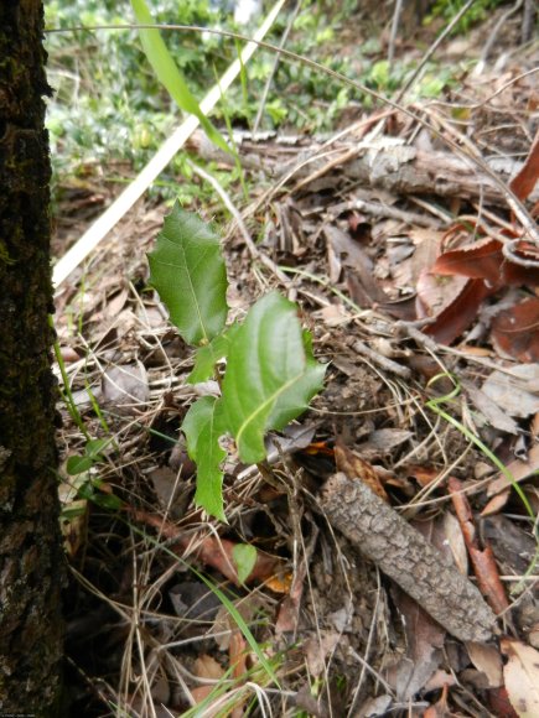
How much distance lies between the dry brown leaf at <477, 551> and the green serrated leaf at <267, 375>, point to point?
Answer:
15.1 cm
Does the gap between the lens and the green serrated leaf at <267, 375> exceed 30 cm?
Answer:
nope
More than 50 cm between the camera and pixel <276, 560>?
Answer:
nope
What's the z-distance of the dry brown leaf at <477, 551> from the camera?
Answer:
28.8 cm
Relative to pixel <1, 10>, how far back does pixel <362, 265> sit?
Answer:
19.6 cm
